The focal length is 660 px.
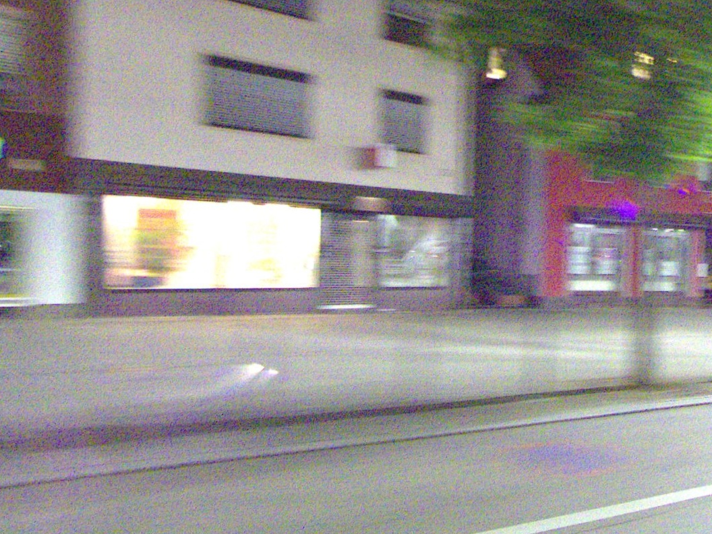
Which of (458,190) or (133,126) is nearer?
(133,126)

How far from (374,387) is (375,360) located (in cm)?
223

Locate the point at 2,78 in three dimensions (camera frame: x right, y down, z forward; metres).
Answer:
(-6.57, -3.43, 14.03)

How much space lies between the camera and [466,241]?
23.2 meters

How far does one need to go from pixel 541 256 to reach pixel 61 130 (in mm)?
12982

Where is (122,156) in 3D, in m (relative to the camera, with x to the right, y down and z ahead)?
(-4.73, -2.20, 14.87)

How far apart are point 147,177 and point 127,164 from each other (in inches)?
27.4

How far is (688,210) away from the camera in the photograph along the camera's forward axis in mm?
21550

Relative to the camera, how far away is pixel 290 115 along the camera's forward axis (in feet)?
54.2

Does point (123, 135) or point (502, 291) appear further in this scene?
point (502, 291)

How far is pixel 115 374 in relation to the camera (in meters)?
8.78

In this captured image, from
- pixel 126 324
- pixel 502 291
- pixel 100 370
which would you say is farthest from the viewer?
pixel 502 291

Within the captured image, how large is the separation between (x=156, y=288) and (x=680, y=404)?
11.6 meters

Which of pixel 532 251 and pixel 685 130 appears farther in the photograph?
pixel 532 251

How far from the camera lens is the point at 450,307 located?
59.9ft

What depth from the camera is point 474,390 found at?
7457 mm

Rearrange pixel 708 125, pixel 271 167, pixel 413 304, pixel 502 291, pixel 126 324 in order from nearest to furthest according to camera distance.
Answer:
pixel 708 125
pixel 126 324
pixel 271 167
pixel 413 304
pixel 502 291

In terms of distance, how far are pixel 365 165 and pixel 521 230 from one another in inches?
244

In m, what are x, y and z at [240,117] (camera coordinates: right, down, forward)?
(-2.56, -3.28, 15.93)

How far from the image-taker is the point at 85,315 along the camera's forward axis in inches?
567

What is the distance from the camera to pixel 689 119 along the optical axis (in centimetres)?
687

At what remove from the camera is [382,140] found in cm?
1669

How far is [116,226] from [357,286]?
5.71m
